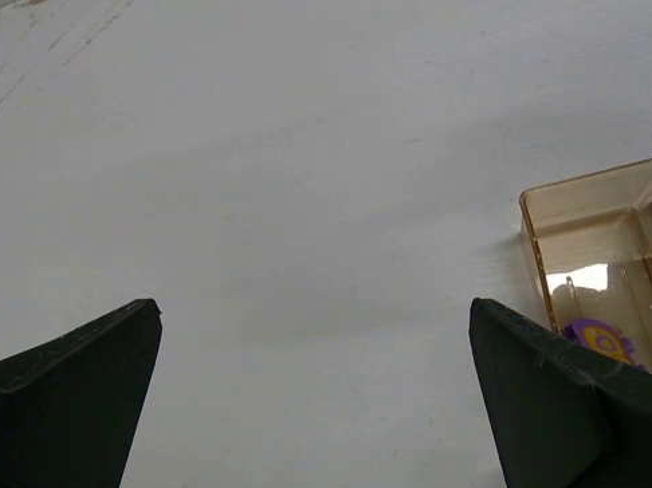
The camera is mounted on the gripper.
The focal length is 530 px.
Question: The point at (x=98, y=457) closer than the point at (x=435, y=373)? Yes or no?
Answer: yes

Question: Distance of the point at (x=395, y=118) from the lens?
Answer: 15.3 inches

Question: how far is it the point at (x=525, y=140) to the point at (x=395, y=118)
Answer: 3.7 inches

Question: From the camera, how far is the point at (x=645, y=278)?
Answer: 12.2 inches

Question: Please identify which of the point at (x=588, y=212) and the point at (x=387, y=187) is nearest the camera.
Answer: the point at (x=588, y=212)

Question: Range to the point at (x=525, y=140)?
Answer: 14.0 inches

